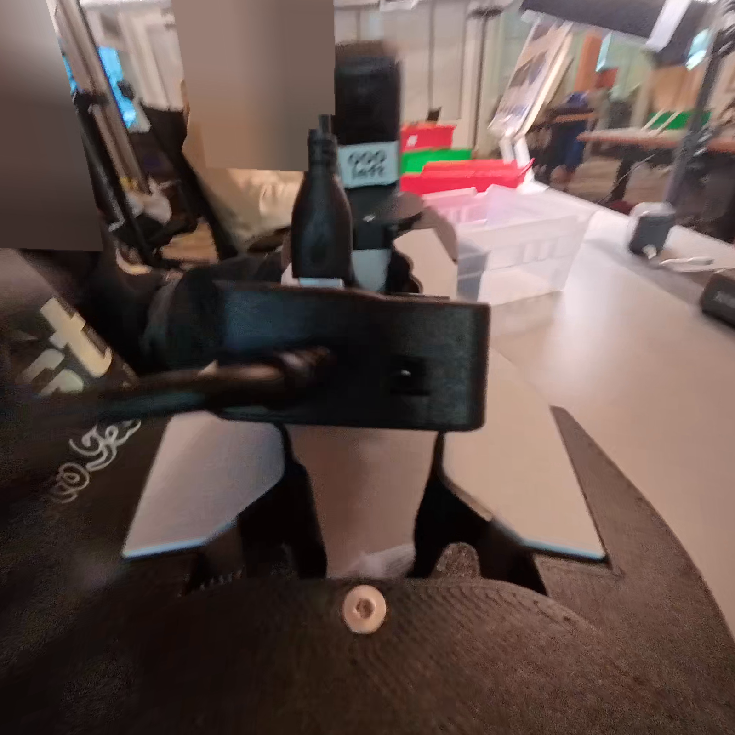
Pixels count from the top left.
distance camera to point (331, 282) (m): 0.134
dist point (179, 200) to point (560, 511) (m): 2.725
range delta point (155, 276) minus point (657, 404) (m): 0.081
